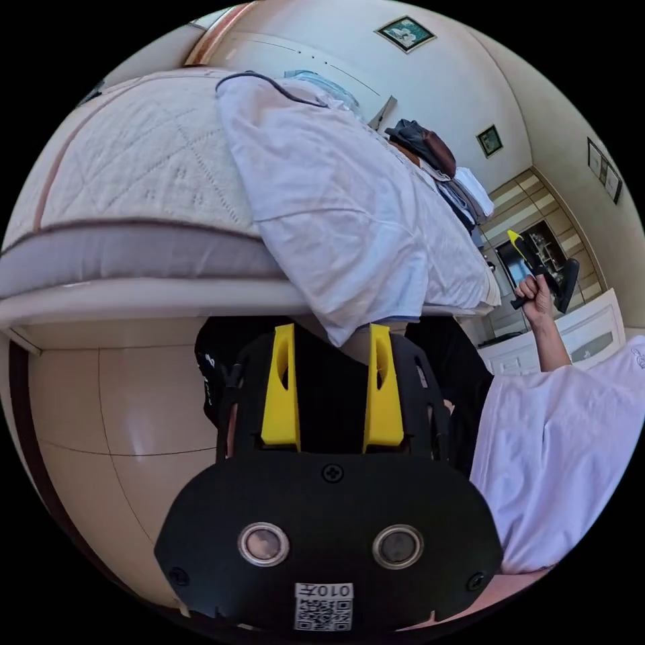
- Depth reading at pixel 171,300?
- around 105 millimetres
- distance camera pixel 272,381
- around 81 millimetres
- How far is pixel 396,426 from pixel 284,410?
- around 44 millimetres
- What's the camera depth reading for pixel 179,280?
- around 97 millimetres
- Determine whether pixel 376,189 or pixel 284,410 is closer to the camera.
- pixel 284,410
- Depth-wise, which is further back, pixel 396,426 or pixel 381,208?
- pixel 381,208
